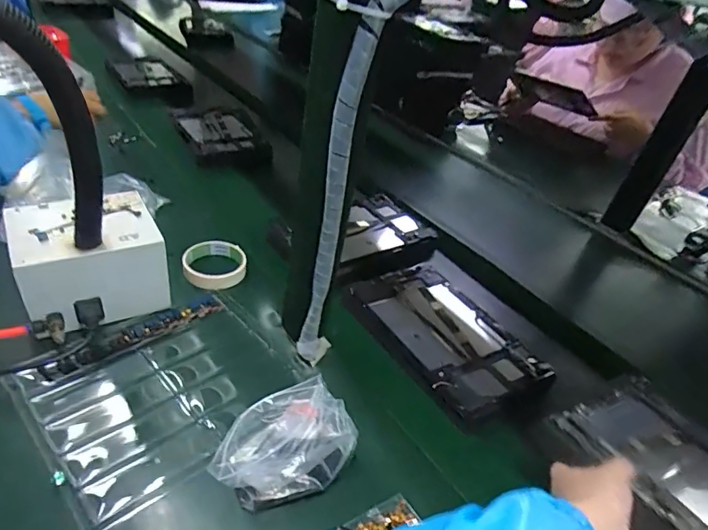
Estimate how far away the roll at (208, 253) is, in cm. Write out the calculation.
Opposite edges: (181, 265), (247, 265)
Actual span ~ 9.3 cm
Apparent span = 247 - 181 = 66 px
Focal length ~ 490 px
Depth = focal length * actual span / apparent span = 490 * 9.3 / 66 = 69.0 cm
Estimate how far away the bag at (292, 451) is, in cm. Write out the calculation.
Opposite edges: (236, 494), (343, 400)
Actual span ~ 13.4 cm
Apparent span = sqrt((343 - 236)**2 + (494 - 400)**2) = 142 px
Depth = focal length * actual span / apparent span = 490 * 13.4 / 142 = 46.2 cm
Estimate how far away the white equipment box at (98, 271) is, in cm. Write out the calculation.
Opposite edges: (13, 274), (166, 249)
Actual span ~ 19.1 cm
Apparent span = sqrt((166 - 13)**2 + (274 - 249)**2) = 155 px
Depth = focal length * actual span / apparent span = 490 * 19.1 / 155 = 60.4 cm
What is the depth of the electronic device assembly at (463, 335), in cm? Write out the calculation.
Opposite edges: (364, 281), (517, 408)
Actual span ~ 25.7 cm
Apparent span = sqrt((517 - 364)**2 + (408 - 281)**2) = 199 px
Depth = focal length * actual span / apparent span = 490 * 25.7 / 199 = 63.3 cm
